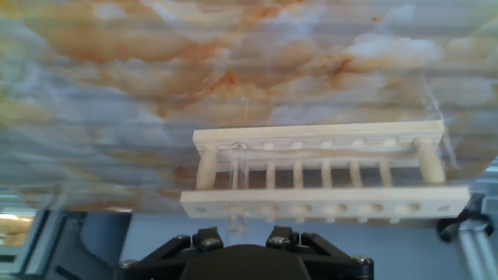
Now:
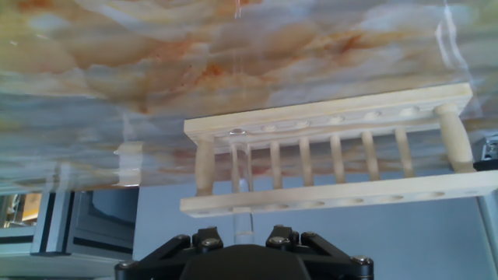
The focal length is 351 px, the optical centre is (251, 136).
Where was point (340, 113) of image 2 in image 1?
[331, 135]
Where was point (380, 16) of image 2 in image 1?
[366, 42]
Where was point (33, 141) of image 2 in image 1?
[54, 137]
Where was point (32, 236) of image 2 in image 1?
[14, 256]
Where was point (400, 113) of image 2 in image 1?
[383, 142]
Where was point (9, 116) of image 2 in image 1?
[43, 104]
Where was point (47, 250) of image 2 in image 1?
[27, 272]
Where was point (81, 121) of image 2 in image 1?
[104, 119]
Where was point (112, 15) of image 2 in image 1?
[161, 12]
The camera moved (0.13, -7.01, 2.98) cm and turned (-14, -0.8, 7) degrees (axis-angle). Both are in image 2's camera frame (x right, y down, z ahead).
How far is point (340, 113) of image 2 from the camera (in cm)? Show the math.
Match in image 1: (331, 135)
Lens distortion: small
With the camera's turn undone = (331, 135) rotated by (14, 0.8, -7) degrees = (333, 37)
Shift in y = 37 - 113 = -76 px
Pixels from centre = 37 - 136 = -99 px
Depth = (focal length * move down - pixels from centre * move ahead) / shift = (351 * (-7.01) - (-99) * 2.98) / (-76) = (-2460.51 - (-295.02)) / (-76) = -2165.49 / (-76) = 28.5 cm
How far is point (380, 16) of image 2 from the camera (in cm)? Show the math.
Match in image 1: (366, 42)
Lens distortion: small
With the camera's turn undone = (366, 42) rotated by (14, 0.8, -7) degrees = (365, -75)
Shift in y = -75 - 16 = -91 px
Pixels from centre = -75 - 136 = -211 px
Depth = (focal length * move down - pixels from centre * move ahead) / shift = (351 * (-7.01) - (-211) * 2.98) / (-91) = (-2460.51 - (-628.78)) / (-91) = -1831.73 / (-91) = 20.1 cm
